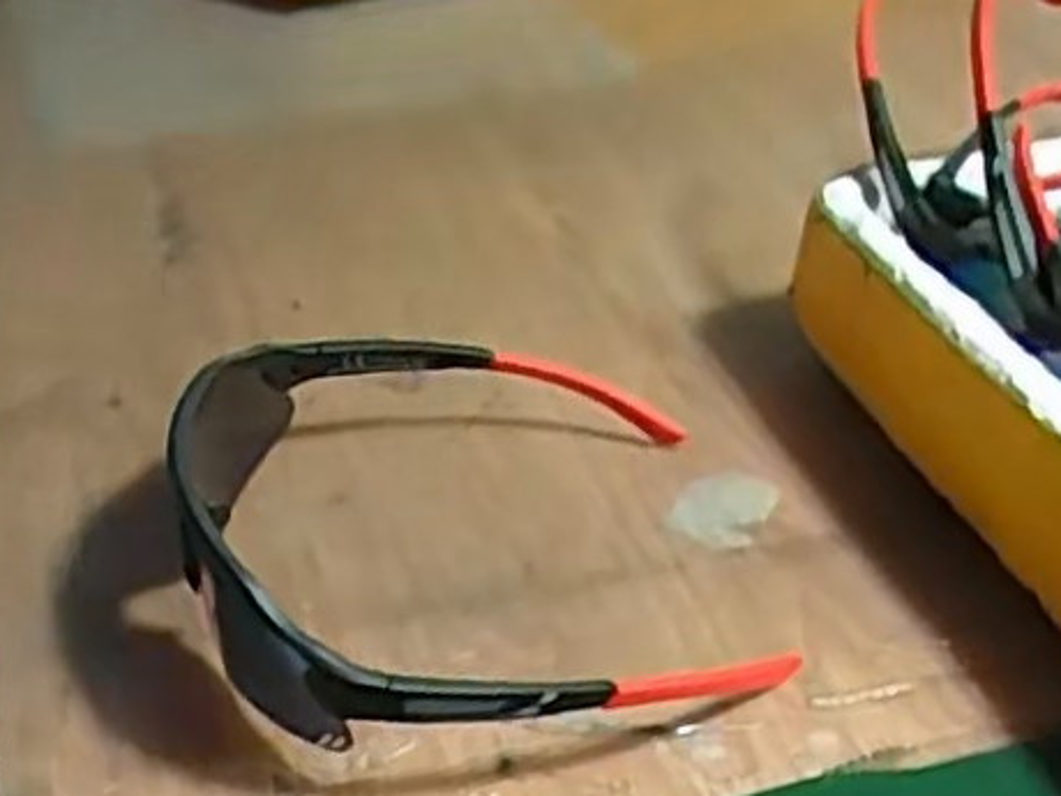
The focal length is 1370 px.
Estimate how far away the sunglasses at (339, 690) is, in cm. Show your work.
Edge pixels: (218, 654), (799, 654)
Actual size ≈ 17.3 cm
Apparent size = 799 - 218 = 581 px
Depth = focal length · actual size / apparent size = 1370 · 17.3 / 581 = 40.8 cm
